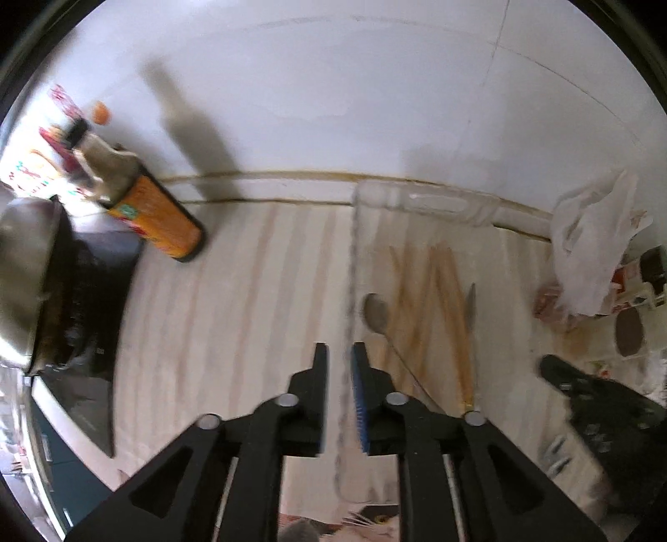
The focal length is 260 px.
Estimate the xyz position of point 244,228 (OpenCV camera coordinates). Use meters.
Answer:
(-0.118, -0.069, 0.310)

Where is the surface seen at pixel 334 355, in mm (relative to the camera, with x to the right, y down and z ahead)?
(-2, 75, 257)

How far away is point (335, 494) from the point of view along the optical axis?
0.21 m

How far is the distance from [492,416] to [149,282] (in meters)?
0.48

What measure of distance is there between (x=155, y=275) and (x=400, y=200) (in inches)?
13.69

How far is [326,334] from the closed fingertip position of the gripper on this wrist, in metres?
0.14

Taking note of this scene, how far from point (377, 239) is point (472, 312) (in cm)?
13.9

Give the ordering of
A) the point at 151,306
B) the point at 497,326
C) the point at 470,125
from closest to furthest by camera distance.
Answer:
the point at 470,125 → the point at 497,326 → the point at 151,306

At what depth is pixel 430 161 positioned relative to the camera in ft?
0.76

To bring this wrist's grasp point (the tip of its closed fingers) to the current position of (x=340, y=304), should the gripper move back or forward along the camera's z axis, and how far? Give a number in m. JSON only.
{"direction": "forward", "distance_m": 0.142}

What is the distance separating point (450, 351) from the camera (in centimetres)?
24.8

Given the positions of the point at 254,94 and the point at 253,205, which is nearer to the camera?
the point at 254,94

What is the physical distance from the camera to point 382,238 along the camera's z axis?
29.2cm

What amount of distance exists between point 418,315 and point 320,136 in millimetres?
210

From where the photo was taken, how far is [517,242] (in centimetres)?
27.9

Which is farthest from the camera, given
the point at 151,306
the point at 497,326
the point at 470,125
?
the point at 151,306

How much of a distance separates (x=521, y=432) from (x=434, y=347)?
169mm

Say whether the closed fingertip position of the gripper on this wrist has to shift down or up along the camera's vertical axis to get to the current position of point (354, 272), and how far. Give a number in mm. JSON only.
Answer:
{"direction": "up", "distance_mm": 46}

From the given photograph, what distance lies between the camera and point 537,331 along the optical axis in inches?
9.57

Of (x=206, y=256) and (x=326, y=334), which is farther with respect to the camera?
(x=206, y=256)

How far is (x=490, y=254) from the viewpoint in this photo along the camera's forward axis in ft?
0.91

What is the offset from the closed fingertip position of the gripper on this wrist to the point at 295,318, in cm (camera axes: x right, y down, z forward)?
(-4.4, 0.4, 14.1)

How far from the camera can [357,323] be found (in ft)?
0.87

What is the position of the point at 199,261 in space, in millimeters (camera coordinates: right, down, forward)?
(-181, -28, 301)

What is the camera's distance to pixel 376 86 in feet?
0.52

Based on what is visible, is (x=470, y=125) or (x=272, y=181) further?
(x=272, y=181)

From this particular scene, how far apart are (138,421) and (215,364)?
17.2 cm
